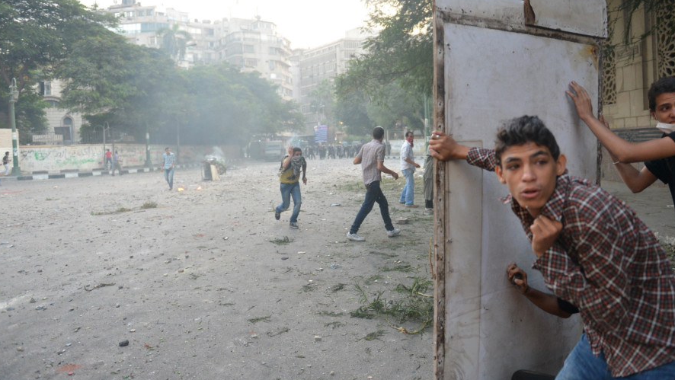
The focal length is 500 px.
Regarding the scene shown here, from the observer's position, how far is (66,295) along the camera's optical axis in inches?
212

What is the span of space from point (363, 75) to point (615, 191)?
21.0 feet

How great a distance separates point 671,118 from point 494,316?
1.16 metres

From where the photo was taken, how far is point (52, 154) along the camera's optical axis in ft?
95.6

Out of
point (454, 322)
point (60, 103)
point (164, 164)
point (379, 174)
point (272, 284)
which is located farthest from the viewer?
point (60, 103)

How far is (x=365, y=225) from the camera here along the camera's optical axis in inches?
354

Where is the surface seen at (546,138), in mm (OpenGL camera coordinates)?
(650, 161, -1532)

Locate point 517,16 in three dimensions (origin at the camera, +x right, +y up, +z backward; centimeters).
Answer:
(82, 79, -225)

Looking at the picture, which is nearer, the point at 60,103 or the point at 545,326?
the point at 545,326

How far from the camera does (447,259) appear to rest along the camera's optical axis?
214 centimetres

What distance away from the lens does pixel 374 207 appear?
448 inches

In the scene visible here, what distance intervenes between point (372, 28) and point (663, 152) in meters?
11.2

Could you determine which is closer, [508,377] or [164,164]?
[508,377]

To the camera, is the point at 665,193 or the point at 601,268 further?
the point at 665,193

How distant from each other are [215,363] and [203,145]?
139ft

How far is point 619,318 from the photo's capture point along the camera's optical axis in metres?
1.46

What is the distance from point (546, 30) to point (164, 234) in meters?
7.73

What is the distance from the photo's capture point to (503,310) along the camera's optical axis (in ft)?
7.59

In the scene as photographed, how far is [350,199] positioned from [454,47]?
437 inches

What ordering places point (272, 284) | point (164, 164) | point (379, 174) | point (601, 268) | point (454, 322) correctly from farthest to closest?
point (164, 164)
point (379, 174)
point (272, 284)
point (454, 322)
point (601, 268)

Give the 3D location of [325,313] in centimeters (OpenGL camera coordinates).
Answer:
(-11, -113, -455)

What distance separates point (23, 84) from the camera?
31.6 m

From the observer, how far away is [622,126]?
9.20m
